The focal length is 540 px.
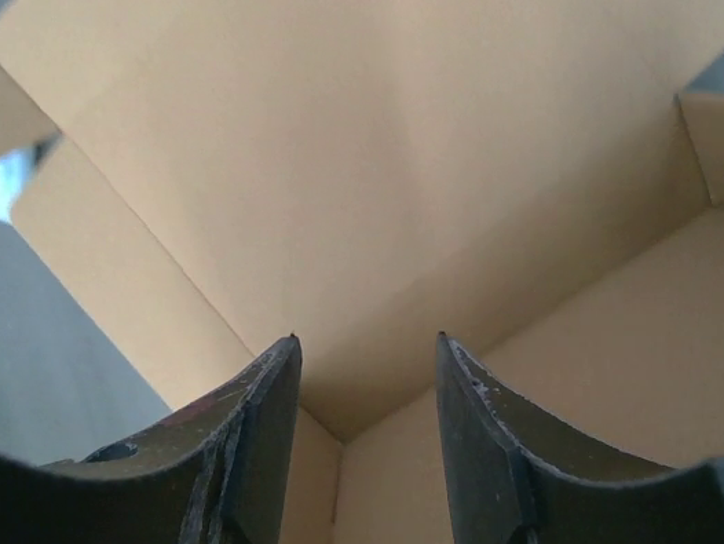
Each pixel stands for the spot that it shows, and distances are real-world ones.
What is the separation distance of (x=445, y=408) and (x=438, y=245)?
0.595 ft

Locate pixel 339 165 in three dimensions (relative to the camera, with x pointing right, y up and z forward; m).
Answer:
(-0.012, 0.058, 0.295)

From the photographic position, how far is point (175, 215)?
11.79 inches

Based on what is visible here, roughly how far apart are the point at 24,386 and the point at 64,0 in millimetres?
253

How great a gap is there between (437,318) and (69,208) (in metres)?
0.212

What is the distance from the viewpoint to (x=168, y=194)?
29.6 cm

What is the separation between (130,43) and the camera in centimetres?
27.6

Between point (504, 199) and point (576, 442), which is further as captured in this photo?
point (504, 199)

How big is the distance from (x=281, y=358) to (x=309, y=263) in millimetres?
193

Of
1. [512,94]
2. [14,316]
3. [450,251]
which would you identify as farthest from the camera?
[14,316]

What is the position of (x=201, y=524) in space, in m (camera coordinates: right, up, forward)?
(-0.019, -0.029, 0.063)

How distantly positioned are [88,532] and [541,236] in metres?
0.272

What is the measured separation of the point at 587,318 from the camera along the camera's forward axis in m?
0.271

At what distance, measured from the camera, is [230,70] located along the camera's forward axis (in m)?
0.278

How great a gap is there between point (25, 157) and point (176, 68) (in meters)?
0.128

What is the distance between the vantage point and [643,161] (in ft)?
0.881

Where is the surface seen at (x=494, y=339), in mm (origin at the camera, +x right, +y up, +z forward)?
(75, -38, 300)

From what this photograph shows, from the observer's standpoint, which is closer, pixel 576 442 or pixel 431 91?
pixel 576 442

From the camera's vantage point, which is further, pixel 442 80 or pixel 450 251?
pixel 450 251

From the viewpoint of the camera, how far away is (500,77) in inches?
10.74

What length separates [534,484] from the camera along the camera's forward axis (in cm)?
6.0

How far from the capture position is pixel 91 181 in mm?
296

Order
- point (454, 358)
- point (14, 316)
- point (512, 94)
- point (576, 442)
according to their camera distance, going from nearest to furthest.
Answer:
point (576, 442)
point (454, 358)
point (512, 94)
point (14, 316)
